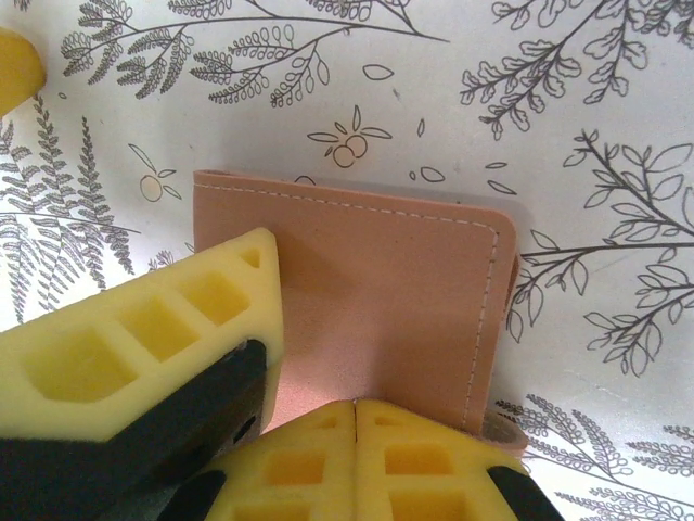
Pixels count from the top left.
- what depth is pixel (605, 270) at
A) 4.0 centimeters B) 8.0 centimeters
- B) 8.0 centimeters
- what depth is pixel (609, 148) at
A) 4.1 centimeters B) 2.2 centimeters C) 7.4 centimeters D) 13.3 centimeters
- C) 7.4 centimeters
- what depth is pixel (335, 237) at
A) 4.2 centimeters B) 9.0 centimeters
- B) 9.0 centimeters
- what depth is pixel (416, 104) at
A) 4.8 centimeters B) 8.5 centimeters
- B) 8.5 centimeters
- what depth is pixel (254, 284) at
A) 7.8 centimeters B) 13.8 centimeters
- A) 7.8 centimeters
- what depth is pixel (233, 373) at
A) 12.6 centimeters B) 8.8 centimeters C) 6.1 centimeters D) 18.1 centimeters
- C) 6.1 centimeters
- Determine whether pixel (554, 51) is located at a distance greater than 10 centimeters from the camera.
A) No B) Yes
- A) No
